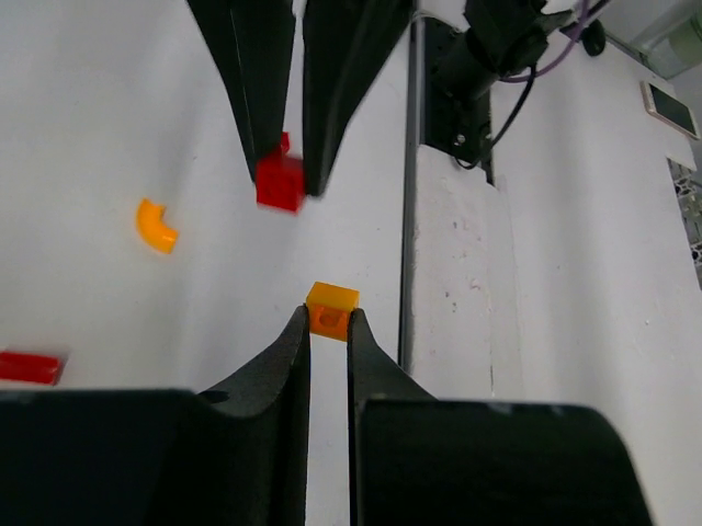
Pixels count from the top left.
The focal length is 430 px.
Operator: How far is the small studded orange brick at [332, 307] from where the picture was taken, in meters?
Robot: The camera is 0.139 meters from the small studded orange brick at [332, 307].
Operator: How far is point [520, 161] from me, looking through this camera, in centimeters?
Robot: Somewhere near 54.7 centimeters.
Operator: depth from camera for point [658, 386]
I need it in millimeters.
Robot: It's roughly 518 millimeters from the lens.
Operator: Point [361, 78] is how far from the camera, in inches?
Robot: About 5.0 inches.
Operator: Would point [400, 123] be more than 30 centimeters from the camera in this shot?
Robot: Yes
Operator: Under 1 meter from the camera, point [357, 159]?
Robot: Yes
